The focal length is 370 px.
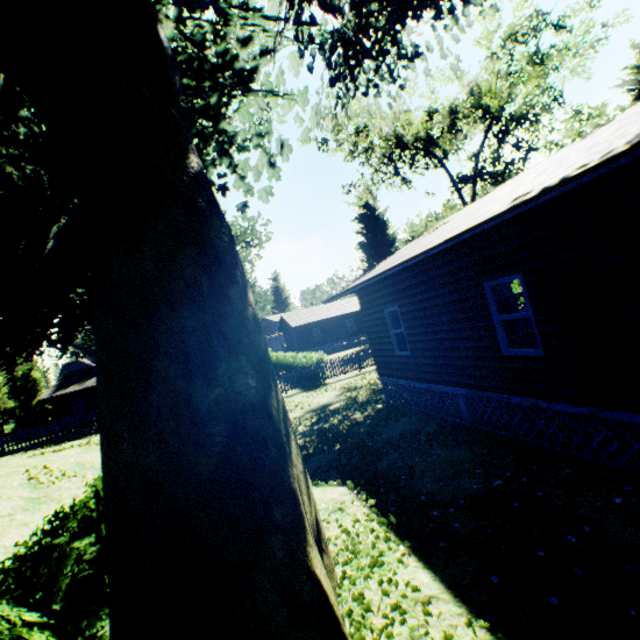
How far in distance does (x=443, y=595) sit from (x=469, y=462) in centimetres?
431

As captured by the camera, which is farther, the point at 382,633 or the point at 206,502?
the point at 382,633

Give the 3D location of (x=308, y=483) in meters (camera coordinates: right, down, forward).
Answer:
(-0.13, 1.83, 4.19)

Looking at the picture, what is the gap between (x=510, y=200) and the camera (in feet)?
19.9

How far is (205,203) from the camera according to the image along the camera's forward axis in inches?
144

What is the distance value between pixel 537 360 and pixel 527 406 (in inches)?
48.6

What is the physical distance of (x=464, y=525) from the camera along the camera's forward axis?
5030 mm

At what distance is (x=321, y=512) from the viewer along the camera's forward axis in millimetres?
6339

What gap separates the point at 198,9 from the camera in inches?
341

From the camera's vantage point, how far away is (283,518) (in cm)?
299

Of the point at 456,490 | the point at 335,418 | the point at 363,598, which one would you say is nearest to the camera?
the point at 363,598

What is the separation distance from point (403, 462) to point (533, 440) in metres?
2.78

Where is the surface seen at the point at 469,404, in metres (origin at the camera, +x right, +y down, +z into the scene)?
(3.88, 2.20, 9.79)

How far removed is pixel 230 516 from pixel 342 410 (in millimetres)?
12346

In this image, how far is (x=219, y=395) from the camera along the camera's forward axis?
318 centimetres

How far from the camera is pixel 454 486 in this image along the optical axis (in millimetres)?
7027

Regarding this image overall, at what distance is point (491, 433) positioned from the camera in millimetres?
8969

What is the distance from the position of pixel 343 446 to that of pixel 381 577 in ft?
21.5

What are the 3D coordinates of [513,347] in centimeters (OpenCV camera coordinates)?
(719, 103, 1399)

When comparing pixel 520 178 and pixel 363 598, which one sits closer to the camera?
pixel 363 598

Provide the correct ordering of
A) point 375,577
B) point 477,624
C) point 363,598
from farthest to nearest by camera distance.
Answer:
point 375,577 → point 363,598 → point 477,624

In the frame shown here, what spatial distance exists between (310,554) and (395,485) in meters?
5.10

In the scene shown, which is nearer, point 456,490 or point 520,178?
point 456,490
